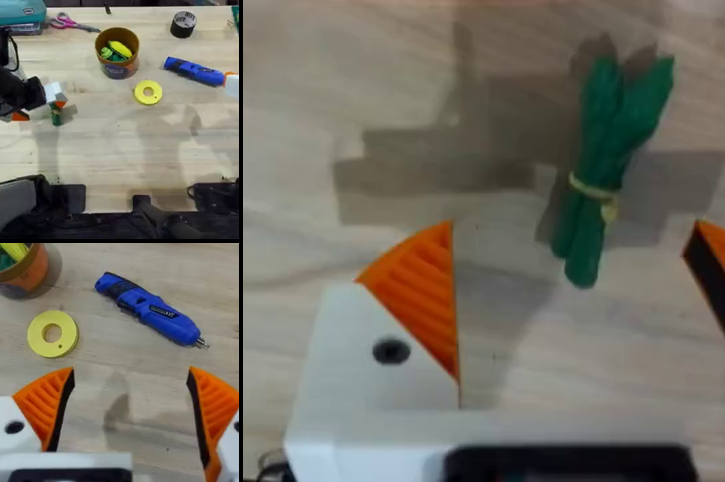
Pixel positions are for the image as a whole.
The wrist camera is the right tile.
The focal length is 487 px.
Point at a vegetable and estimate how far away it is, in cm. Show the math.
Location: (606, 169)
Edges: (559, 257), (632, 73)
Size in pixels = √((632 − 559)² + (257 − 73)²) = 198 px
Physical size ≈ 9.0 cm
Depth = focal length × physical size / size in pixels = 487 × 9.0 / 198 = 22.1 cm
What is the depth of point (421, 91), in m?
0.207
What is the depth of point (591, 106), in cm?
20.6
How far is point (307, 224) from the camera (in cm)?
23.2
